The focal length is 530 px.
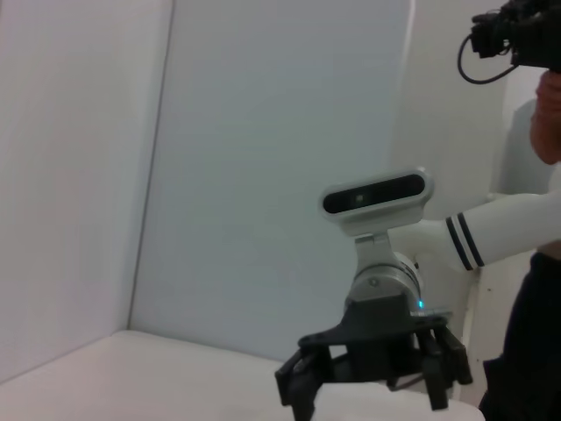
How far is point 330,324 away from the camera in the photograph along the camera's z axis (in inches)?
33.63

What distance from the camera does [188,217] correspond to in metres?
0.90

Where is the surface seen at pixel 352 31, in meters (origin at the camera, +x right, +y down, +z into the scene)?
(0.121, -0.281, 0.829)

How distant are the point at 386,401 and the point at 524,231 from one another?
332 millimetres

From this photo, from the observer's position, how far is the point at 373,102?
2.721 ft

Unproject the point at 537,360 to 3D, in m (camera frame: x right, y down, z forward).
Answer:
(0.536, 0.302, 1.100)

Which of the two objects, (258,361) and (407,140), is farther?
(407,140)

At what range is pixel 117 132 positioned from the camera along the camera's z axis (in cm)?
78.9

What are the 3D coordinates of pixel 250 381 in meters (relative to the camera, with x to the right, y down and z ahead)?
(-0.035, 0.243, 0.772)

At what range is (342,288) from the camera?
33.46 inches

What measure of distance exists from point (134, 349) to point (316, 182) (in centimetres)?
38.5

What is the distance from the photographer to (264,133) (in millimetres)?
865

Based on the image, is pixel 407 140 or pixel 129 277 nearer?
pixel 129 277

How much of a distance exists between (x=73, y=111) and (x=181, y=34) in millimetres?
283

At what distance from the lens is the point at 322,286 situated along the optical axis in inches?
33.72

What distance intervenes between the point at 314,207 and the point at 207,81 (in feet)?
0.89

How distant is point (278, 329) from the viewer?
0.88 metres

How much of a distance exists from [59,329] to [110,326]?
0.479 ft

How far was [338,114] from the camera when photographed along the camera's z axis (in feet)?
2.76

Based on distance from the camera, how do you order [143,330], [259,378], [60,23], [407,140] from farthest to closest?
1. [407,140]
2. [143,330]
3. [259,378]
4. [60,23]

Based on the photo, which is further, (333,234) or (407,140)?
(407,140)

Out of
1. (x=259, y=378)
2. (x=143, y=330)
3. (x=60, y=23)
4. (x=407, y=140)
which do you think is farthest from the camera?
(x=407, y=140)

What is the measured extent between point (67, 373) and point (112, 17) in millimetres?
477
